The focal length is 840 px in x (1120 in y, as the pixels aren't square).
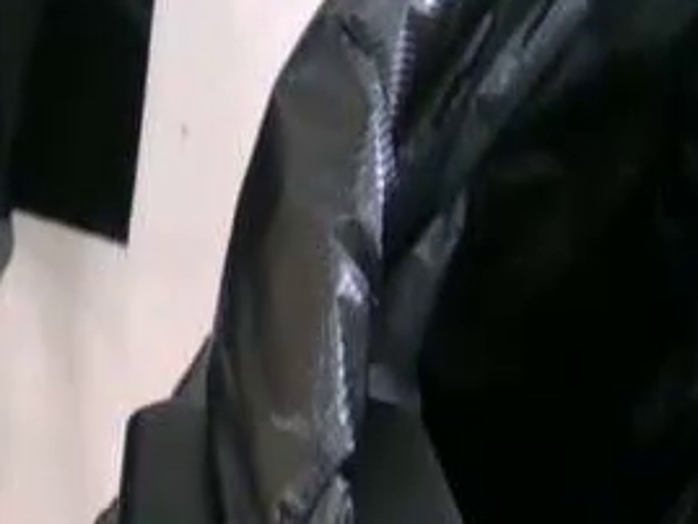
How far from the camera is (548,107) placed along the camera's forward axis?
0.17 metres

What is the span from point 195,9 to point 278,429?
0.42 m

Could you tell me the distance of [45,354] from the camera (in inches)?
18.29

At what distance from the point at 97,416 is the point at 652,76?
15.61 inches

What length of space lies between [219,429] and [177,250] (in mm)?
427

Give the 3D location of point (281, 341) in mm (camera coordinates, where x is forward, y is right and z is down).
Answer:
(101, -8, 7)

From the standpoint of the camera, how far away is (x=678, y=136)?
0.627 ft

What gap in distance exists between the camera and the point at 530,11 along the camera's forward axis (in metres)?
0.15

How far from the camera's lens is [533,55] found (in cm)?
15.2

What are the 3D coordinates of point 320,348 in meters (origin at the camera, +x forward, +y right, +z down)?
(0.100, -0.004, 0.008)

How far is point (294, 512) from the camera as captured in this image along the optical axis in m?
0.09

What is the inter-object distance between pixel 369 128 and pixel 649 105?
0.09m

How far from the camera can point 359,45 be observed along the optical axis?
0.12m

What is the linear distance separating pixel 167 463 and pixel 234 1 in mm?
434

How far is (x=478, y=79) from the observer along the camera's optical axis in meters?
0.14

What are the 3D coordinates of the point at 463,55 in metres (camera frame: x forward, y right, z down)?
(0.139, 0.017, -0.023)

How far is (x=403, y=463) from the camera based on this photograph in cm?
11.0
